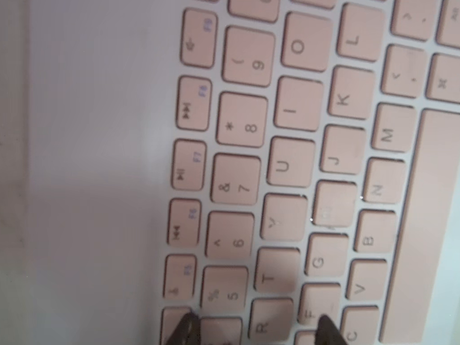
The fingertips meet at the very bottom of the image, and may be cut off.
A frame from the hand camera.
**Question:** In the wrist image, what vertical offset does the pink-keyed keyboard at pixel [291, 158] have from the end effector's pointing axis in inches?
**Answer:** up 1.9 inches

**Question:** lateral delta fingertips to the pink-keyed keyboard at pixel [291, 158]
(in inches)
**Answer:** right 0.5 inches

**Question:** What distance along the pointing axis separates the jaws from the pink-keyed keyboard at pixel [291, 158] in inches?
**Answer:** approx. 0.8 inches

